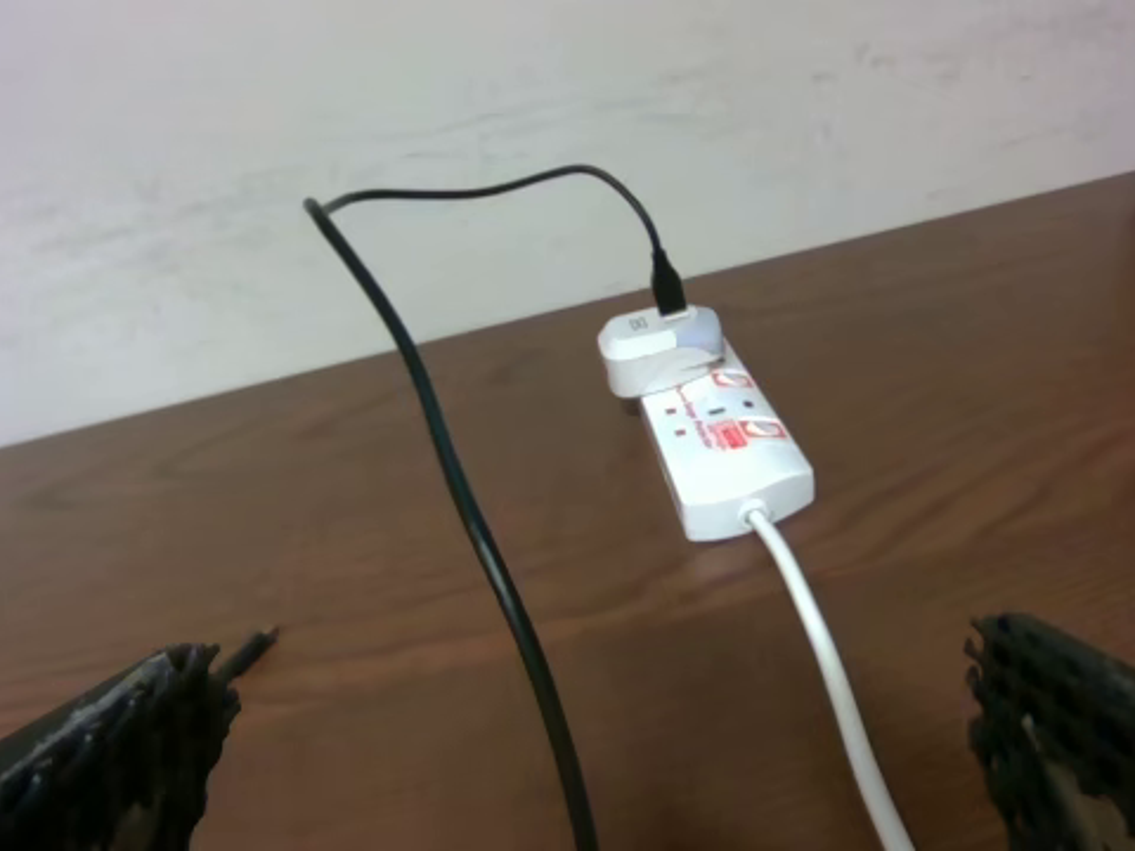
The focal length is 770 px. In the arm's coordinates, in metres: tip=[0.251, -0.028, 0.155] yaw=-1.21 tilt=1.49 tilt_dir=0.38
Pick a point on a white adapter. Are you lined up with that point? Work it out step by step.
White adapter: at (639, 351)
Spot straight below the gripper: below the picture
Offset right in the picture ≈ 0.014 m
Offset up in the picture ≈ 0.320 m
Picture right, in the arm's axes = (cos(yaw), sin(yaw)) = (cos(-1.21), sin(-1.21)) = (0.353, -0.936)
Picture up, in the arm's axes = (-sin(yaw), cos(yaw)) = (0.936, 0.353)
Move = offset right × picture right + offset up × picture up = 0.014 × (0.353, -0.936) + 0.320 × (0.936, 0.353) = (0.304, 0.100) m
Target = tip + move = (0.251, -0.028) + (0.304, 0.100) = (0.555, 0.072) m
Length of the move = √(0.304² + 0.100²) = 0.320 m
Lined up (within 0.02 m)? 0.320 ≥ 0.02, so no
